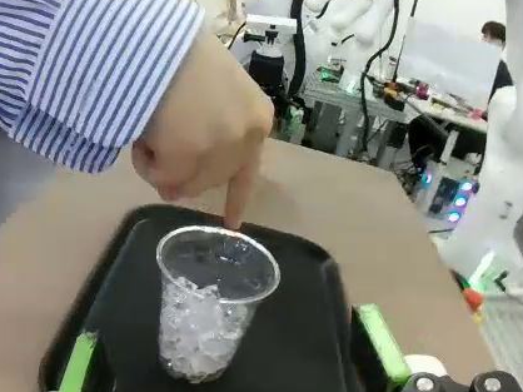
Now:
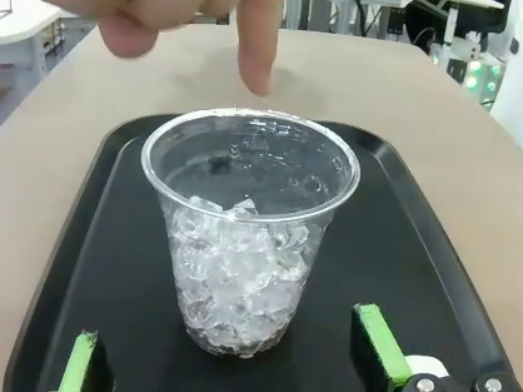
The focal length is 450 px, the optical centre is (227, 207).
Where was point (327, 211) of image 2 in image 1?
[256, 300]
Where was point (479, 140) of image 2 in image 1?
[415, 266]
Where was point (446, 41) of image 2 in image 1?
[441, 161]
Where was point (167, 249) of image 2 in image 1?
[158, 305]
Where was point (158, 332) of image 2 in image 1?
[141, 356]
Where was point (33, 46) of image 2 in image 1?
hidden
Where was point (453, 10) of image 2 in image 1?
[454, 132]
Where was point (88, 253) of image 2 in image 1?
[101, 296]
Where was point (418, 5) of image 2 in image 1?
[423, 122]
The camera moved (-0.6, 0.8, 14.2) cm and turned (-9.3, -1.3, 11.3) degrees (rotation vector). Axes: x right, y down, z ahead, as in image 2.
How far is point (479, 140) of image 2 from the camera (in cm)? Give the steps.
Same point in image 1: (415, 266)
Lens distortion: too large to triangulate
Depth by eye ≈ 47.2 cm
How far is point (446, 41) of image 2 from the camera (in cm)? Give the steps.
Same point in image 1: (441, 161)
Lens distortion: too large to triangulate
Depth by eye ≈ 226.7 cm
